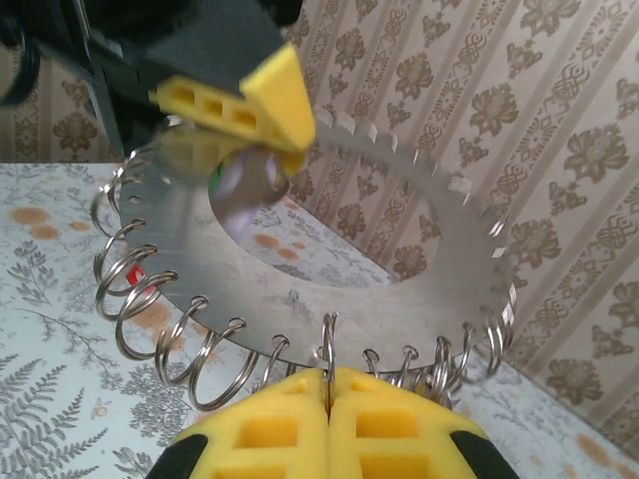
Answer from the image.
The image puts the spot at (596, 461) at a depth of 44.3cm.
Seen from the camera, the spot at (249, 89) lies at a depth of 14.1cm.
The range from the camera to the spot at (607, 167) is 47.7cm.
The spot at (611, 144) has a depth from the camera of 47.1cm.
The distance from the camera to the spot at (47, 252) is 42.8cm.
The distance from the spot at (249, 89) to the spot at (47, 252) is 40.6cm.
